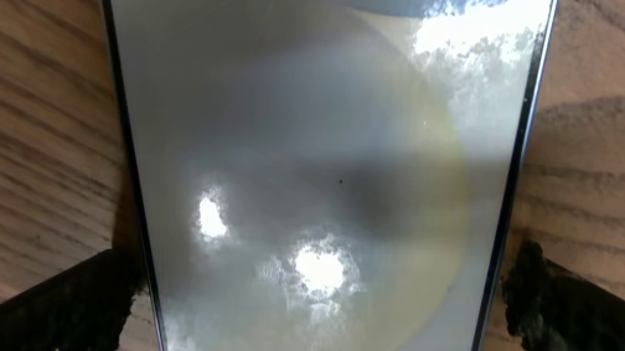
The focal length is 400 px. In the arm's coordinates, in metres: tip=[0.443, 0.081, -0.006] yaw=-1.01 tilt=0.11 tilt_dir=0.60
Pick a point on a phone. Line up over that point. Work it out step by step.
Phone: at (320, 310)
Where the gripper would land: (323, 273)
Gap right in the picture ~ -0.001 m
Gap up in the picture ~ -0.007 m
Picture right, in the arm's axes = (cos(yaw), sin(yaw)) = (cos(-1.01), sin(-1.01)) = (0.532, -0.847)
Picture up, in the arm's axes = (-sin(yaw), cos(yaw)) = (0.847, 0.532)
Move = gap right * picture right + gap up * picture up = -0.001 * (0.532, -0.847) + (-0.007) * (0.847, 0.532) = (-0.006, -0.003) m
New position = tip + move = (0.443, 0.081) + (-0.006, -0.003) = (0.437, 0.078) m
Length of the move = sqrt((-0.006)**2 + (-0.003)**2) = 0.007 m
Lined up before the move (within 0.02 m)? 0.007 < 0.02, so yes
